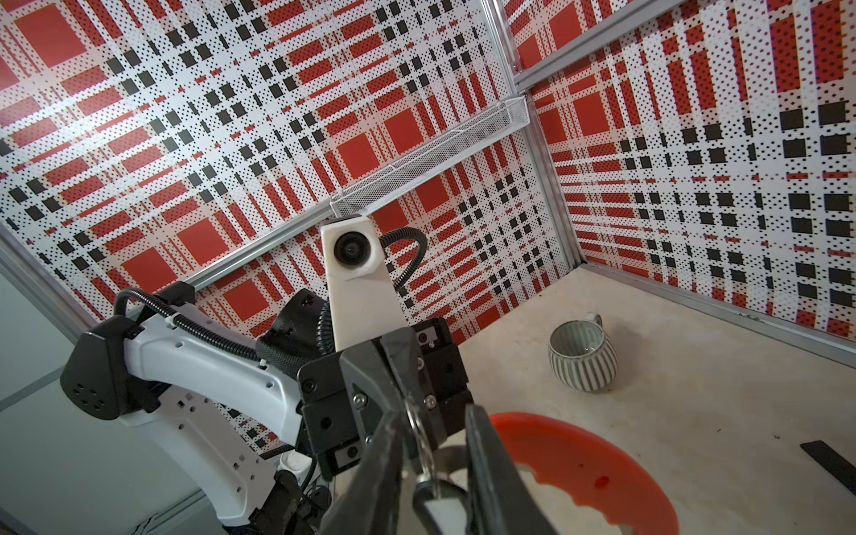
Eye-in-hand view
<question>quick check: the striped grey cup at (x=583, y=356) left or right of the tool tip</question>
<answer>right</answer>
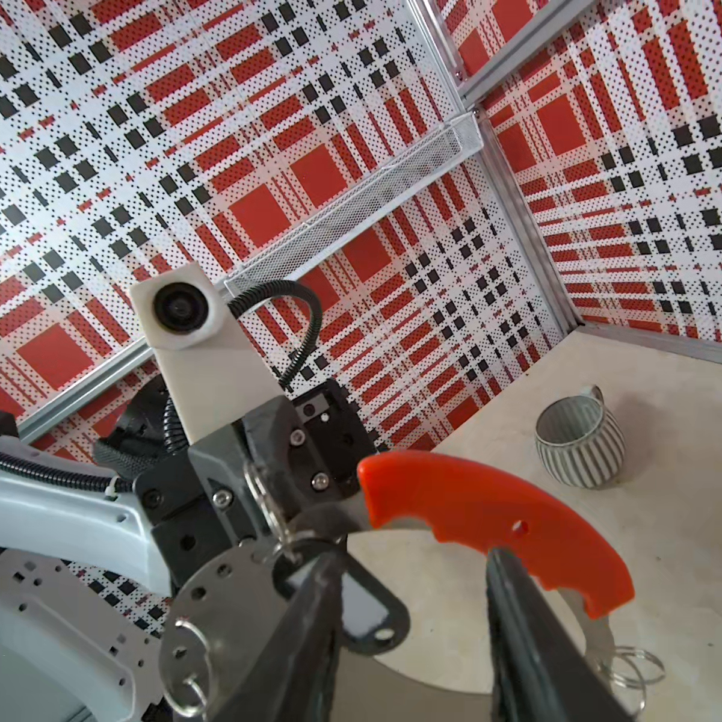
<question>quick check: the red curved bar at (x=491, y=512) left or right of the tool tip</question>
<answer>right</answer>
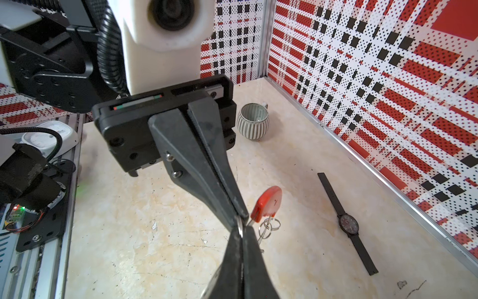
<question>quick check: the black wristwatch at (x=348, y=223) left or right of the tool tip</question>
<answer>right</answer>
